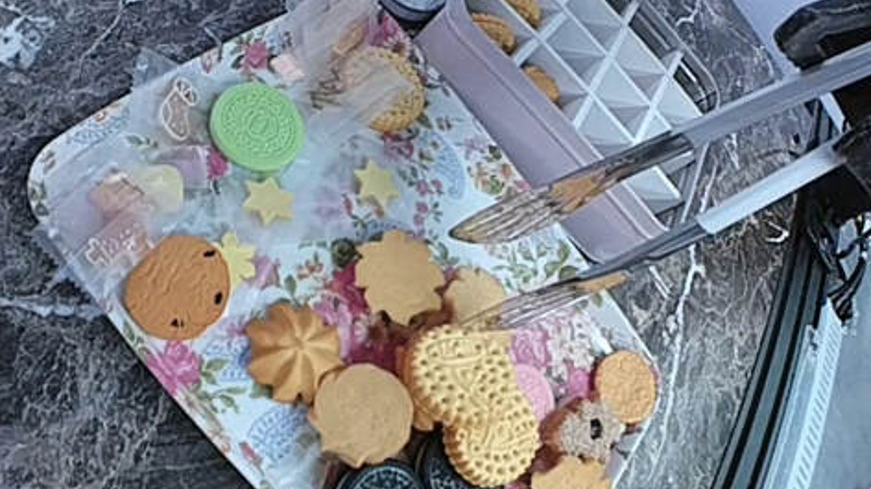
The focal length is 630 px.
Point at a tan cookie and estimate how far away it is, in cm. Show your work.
Position in the image: (179, 288)
Edge pixels: (146, 255), (213, 322)
Apparent size = √((213 − 146)² + (322 − 255)²) = 95 px
Actual size ≈ 3.7 cm
Depth = focal length × actual size ÷ apparent size = 630 × 3.7 ÷ 95 = 24.5 cm
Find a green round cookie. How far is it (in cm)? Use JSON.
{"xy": [257, 128], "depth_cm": 27.1}
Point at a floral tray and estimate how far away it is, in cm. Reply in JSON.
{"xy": [451, 170], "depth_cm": 33.4}
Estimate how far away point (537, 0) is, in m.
0.360
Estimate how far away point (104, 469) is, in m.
0.212
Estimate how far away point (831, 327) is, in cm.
54.4
